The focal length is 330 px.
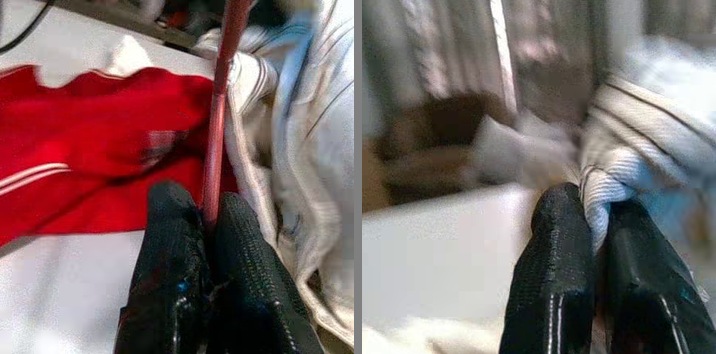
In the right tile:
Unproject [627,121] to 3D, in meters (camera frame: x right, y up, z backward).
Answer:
(0.022, 0.014, -0.082)

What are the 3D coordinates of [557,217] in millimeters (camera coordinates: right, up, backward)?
(4, -9, -70)

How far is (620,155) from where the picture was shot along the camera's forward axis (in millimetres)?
75

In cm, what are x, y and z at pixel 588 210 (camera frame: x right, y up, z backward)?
(1.1, -0.7, -7.2)

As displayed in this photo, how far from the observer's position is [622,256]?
63mm

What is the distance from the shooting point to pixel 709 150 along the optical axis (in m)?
0.075

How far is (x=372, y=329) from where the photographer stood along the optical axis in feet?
1.116

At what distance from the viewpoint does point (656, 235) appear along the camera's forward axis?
65 millimetres

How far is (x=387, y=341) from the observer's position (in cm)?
31.3

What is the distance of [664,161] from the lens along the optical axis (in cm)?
7.4

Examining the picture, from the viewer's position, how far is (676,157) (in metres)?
0.075

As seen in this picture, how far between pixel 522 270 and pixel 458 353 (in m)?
0.263

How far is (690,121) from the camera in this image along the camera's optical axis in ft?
0.247
